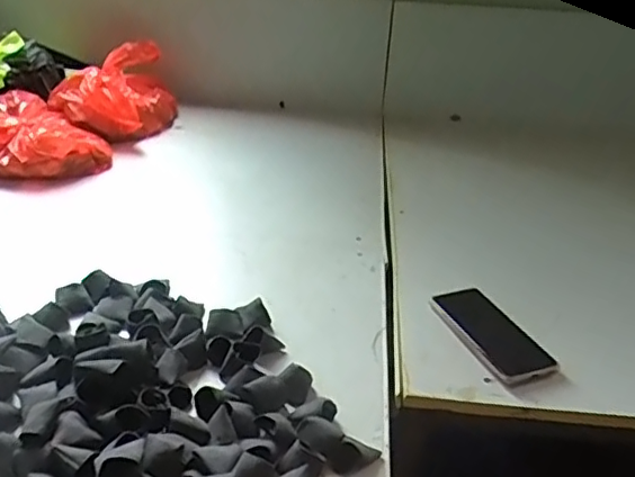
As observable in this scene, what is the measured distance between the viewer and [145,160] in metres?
1.106

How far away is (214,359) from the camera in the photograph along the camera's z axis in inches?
27.00

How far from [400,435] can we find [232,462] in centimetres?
41.0

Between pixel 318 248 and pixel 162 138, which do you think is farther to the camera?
pixel 162 138

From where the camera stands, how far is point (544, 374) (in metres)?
0.681

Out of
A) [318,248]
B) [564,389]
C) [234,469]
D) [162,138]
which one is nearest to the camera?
[234,469]

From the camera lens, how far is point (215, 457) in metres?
0.553

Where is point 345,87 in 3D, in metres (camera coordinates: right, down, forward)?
(0.057, -0.313, 1.320)

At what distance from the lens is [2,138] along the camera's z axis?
3.415 ft

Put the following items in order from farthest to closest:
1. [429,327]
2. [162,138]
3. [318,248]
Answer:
[162,138]
[318,248]
[429,327]

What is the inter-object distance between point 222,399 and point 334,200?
1.361 feet

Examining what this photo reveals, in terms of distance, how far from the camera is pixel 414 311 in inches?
29.70

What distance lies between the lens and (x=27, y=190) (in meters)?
1.006

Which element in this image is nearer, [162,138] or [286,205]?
[286,205]

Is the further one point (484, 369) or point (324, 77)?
point (324, 77)

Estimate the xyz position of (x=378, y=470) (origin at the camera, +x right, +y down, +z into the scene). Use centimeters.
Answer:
(5.7, 21.6, 59.2)

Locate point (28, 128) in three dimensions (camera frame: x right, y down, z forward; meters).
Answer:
(-0.479, -0.182, 1.058)

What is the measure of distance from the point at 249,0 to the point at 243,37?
0.096 meters

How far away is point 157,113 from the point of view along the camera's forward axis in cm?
123.5

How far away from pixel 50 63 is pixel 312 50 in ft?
1.724

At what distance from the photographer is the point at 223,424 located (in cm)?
58.2

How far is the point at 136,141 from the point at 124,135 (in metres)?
0.041

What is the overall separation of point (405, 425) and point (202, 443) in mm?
386
